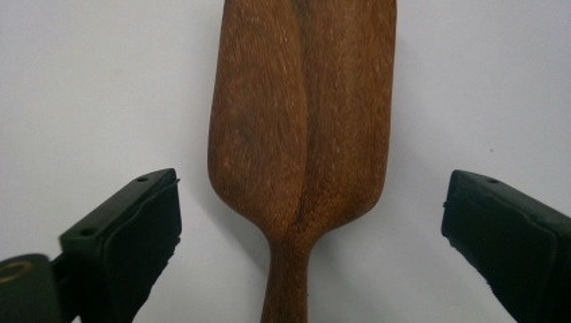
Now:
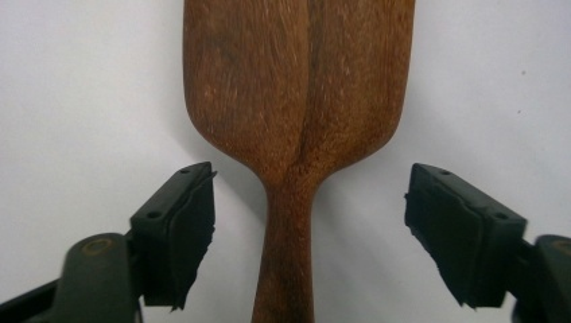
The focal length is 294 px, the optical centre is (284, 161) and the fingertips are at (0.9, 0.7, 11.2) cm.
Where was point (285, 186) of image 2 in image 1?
[286, 242]
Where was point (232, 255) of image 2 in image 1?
[238, 306]
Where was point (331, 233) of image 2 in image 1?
[329, 288]
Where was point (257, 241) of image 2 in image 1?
[260, 293]
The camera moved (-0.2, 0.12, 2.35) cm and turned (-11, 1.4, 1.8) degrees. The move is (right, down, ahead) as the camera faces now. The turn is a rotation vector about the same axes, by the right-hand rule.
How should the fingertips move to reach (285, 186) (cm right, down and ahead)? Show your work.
Same point in image 1: (286, 242)
Lens distortion: small
Without the rotation = (286, 242) rotated by (11, -1.4, -1.8) degrees = (280, 184)
Parallax in x = 280 - 285 = -5 px, too small to triangulate
Depth by eye ≈ 10.3 cm
Right of the camera = (x - centre x) × depth / focal length = (285 - 284) × 10.3 / 294 = 0.0 cm
Down from the camera = (y - centre y) × depth / focal length = (186 - 161) × 10.3 / 294 = 0.9 cm
Offset = (right, down, depth) - fingertips = (0.0, 0.9, 10.3) - (0.9, 0.7, 11.2) = (-0.9, 0.2, -0.9) cm
Between the fingers? yes
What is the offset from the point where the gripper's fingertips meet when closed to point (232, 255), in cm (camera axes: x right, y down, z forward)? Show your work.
Same point in image 1: (238, 306)
Lens distortion: small, but the shift is too small to rely on once the turn is undone
Depth by eye ≈ 13.3 cm
Right of the camera = (x - centre x) × depth / focal length = (232 - 284) × 13.3 / 294 = -2.4 cm
Down from the camera = (y - centre y) × depth / focal length = (255 - 161) × 13.3 / 294 = 4.3 cm
Offset = (right, down, depth) - fingertips = (-2.4, 4.3, 13.3) - (0.9, 0.7, 11.2) = (-3.3, 3.6, 2.1) cm
Between the fingers? no
